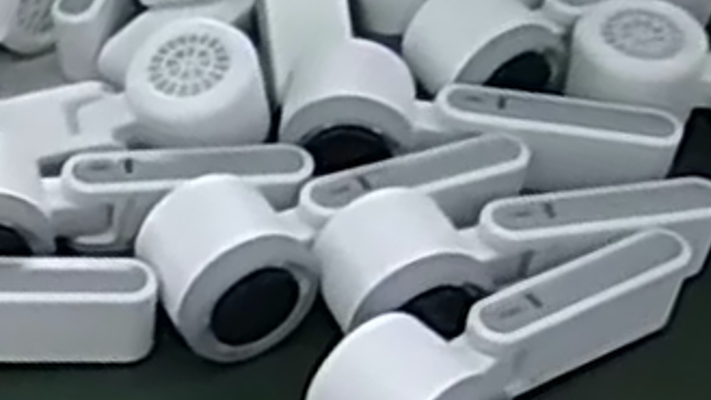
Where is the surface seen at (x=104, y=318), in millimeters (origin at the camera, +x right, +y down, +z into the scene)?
(-96, 45, 550)

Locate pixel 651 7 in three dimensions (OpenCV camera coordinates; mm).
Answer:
(130, -85, 667)

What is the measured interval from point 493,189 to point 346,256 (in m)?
0.078

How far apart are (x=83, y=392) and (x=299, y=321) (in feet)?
0.294

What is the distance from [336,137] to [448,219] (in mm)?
63

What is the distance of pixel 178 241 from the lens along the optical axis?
56.1cm

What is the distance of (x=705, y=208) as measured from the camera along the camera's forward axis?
0.599 m

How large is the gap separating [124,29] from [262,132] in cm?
9.9

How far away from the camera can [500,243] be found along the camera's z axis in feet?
1.906

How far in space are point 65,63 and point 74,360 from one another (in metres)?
0.183

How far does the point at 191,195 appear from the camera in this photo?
56.5 cm

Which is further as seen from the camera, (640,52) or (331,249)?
(640,52)

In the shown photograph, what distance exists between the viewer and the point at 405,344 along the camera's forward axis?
51.9 cm

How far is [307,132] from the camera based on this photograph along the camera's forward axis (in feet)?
2.011

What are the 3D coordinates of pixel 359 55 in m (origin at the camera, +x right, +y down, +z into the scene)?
(0.002, -0.064, 0.647)

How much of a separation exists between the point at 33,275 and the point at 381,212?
0.137 m

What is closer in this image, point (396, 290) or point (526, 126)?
point (396, 290)

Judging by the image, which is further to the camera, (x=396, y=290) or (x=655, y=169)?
(x=655, y=169)

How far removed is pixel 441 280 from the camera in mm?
548

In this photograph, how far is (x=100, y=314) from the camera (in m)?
0.548

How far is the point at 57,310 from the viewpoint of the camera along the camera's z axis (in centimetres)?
54.4
